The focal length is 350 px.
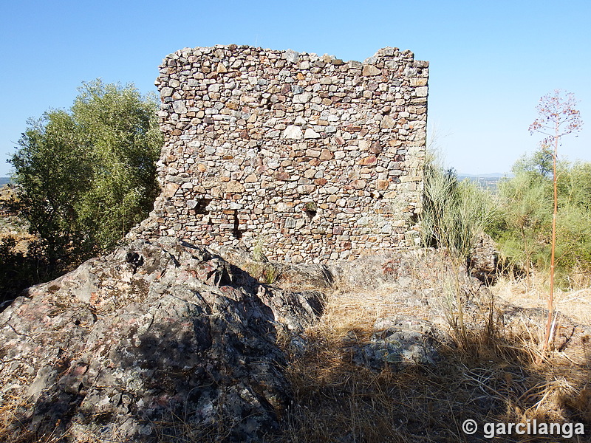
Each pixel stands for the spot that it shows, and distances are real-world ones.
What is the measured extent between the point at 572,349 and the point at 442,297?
54.6 inches

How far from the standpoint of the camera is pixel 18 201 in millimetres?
5754

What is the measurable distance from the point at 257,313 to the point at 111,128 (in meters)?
7.61

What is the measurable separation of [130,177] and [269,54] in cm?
443

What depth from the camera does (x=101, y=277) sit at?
343 cm

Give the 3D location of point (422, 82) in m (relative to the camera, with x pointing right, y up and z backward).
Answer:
(2.49, 2.72, -6.78)

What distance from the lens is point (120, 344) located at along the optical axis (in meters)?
2.74

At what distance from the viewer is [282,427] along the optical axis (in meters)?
2.66

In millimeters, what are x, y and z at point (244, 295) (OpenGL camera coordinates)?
(-567, -820, -3830)

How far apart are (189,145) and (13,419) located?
17.5 feet

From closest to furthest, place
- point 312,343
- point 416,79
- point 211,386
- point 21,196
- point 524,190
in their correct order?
1. point 211,386
2. point 312,343
3. point 21,196
4. point 416,79
5. point 524,190

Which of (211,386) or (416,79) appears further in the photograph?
(416,79)

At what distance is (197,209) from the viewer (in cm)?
703

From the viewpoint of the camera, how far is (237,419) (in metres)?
2.56

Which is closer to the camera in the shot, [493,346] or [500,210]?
[493,346]

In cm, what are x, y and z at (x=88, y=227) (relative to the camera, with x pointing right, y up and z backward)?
(-374, -11, -627)

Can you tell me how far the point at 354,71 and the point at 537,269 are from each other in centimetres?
548

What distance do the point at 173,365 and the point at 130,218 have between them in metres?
6.28

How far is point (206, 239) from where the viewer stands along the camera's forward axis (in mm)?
7000

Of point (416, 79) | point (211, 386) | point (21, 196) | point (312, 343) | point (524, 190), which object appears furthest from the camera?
point (524, 190)

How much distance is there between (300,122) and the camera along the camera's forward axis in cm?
689

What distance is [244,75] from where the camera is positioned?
6812 millimetres

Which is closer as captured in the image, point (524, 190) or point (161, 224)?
point (161, 224)
